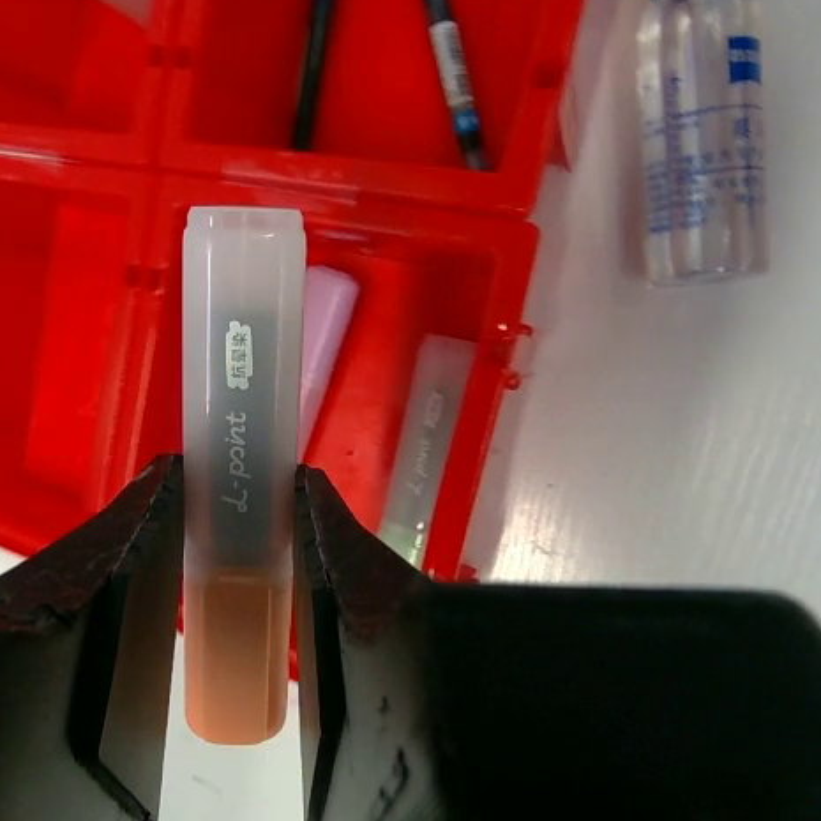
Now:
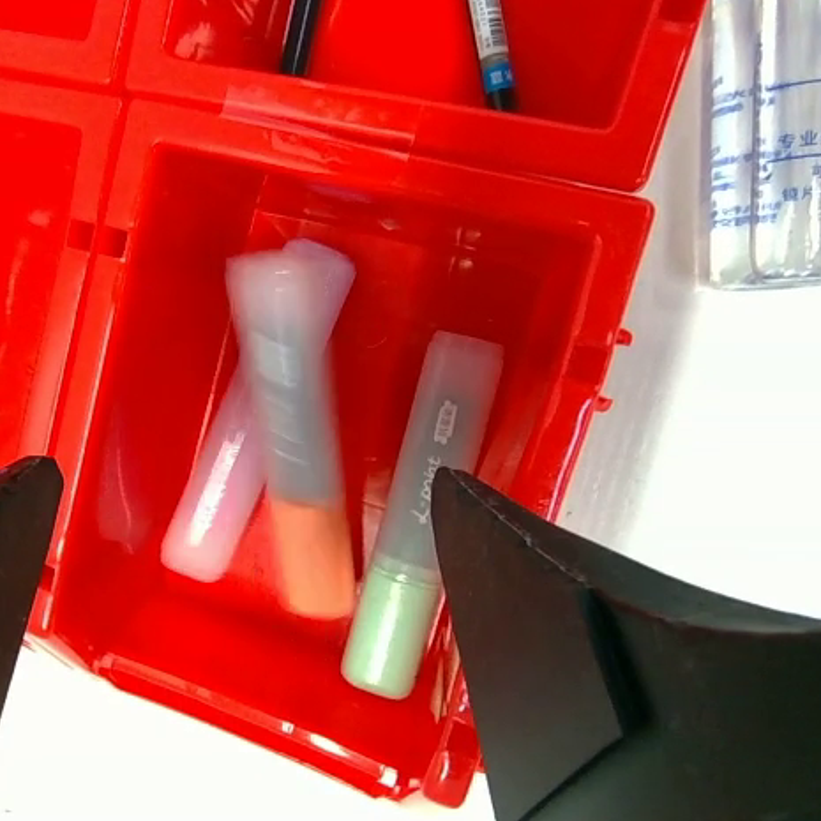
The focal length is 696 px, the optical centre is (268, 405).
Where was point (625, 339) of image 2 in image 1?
[527, 331]
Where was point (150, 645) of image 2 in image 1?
hidden
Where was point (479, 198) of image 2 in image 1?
[410, 230]
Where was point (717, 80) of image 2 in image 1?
[644, 108]
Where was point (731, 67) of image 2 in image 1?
[649, 100]
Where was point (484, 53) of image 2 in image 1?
[453, 103]
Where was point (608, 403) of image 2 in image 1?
[516, 382]
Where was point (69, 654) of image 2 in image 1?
hidden
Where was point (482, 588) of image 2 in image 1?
on the gripper
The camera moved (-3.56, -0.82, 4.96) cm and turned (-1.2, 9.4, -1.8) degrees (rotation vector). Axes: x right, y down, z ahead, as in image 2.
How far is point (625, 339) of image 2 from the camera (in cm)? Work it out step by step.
In image 1: (527, 331)
Lens distortion: small
Corrected for the turn = (527, 331) rotated by (1.2, -9.4, 1.8) degrees = (406, 326)
Disparity in x = 406 - 625 = -219 px
Pixels from centre = 406 - 268 = 138 px
Depth = (focal length × move right - pixels from centre × move ahead) / disparity = (696 × (-3.56) - 138 × 4.96) / (-219) = (-2477.76 - 684.48) / (-219) = -3162.24 / (-219) = 14.4 cm
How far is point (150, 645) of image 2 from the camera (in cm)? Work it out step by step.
In image 1: hidden, so can't triangulate
Depth by eye ≈ 22.4 cm
